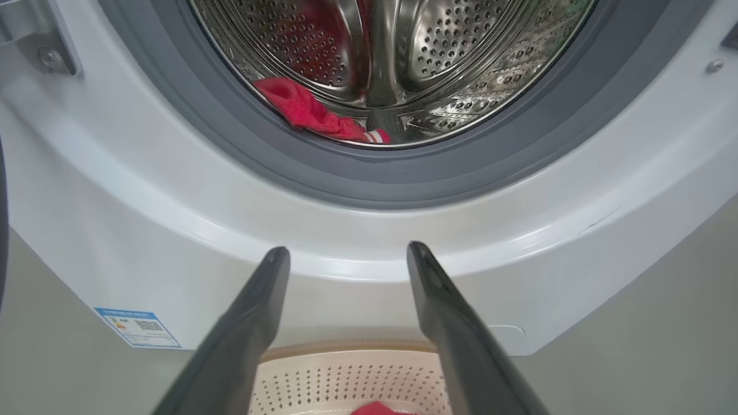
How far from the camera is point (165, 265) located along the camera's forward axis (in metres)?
0.246

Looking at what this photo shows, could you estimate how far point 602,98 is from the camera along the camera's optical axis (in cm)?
18.7

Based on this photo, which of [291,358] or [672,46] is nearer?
[672,46]

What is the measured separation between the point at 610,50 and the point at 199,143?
0.260 metres

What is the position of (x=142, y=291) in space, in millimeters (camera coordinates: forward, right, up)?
(274, -212, -79)

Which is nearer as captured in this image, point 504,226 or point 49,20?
point 49,20

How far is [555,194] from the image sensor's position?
0.797 feet

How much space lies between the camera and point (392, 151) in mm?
255

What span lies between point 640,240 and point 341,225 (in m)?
0.259

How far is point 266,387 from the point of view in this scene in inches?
12.92

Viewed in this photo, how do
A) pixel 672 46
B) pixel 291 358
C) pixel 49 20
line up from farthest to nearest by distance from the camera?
pixel 291 358 → pixel 672 46 → pixel 49 20

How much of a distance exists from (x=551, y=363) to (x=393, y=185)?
1.409ft

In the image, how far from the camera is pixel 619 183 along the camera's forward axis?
230 millimetres

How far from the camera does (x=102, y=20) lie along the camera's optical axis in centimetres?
13.4

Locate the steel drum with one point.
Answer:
(458, 42)

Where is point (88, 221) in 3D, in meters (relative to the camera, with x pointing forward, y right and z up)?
(0.202, -0.200, -0.011)

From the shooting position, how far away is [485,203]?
248mm

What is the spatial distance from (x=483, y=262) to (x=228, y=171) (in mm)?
225
